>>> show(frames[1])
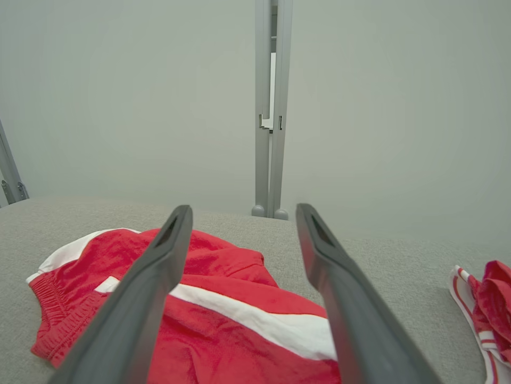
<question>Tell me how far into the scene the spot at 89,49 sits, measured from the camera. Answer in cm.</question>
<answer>71.5 cm.</answer>
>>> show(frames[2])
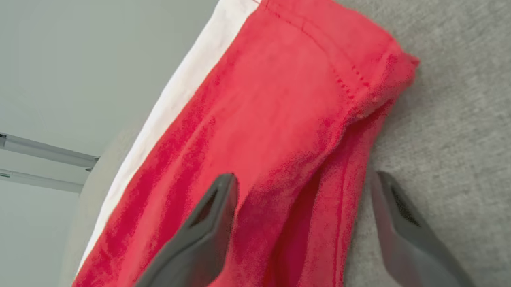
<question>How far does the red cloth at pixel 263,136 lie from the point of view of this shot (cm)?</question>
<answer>14.2 cm.</answer>
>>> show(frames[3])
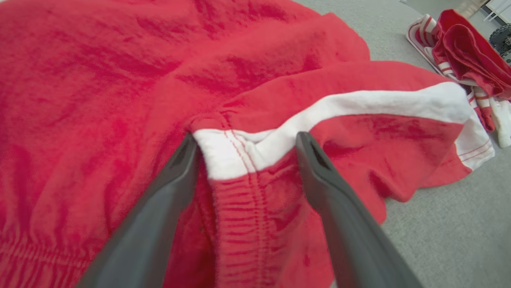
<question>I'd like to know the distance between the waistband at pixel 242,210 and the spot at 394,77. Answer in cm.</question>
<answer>13.0 cm.</answer>
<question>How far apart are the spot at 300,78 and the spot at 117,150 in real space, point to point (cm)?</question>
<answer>9.8 cm.</answer>
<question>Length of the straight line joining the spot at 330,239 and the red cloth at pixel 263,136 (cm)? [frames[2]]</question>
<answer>5.3 cm.</answer>
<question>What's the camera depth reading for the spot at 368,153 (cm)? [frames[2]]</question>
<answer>11.2 cm.</answer>
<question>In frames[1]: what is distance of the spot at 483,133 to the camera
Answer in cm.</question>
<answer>59.5 cm.</answer>
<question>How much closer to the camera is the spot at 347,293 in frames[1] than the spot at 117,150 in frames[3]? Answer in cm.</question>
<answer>3.3 cm.</answer>
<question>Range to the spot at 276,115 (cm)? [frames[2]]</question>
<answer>14.0 cm.</answer>
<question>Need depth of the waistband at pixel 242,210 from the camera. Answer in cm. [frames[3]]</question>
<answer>8.7 cm.</answer>
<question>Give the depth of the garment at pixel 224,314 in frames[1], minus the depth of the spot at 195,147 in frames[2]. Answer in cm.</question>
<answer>3.4 cm.</answer>
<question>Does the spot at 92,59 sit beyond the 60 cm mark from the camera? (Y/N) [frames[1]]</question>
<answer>Y.</answer>
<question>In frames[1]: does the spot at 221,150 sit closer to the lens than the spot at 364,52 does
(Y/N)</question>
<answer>N.</answer>
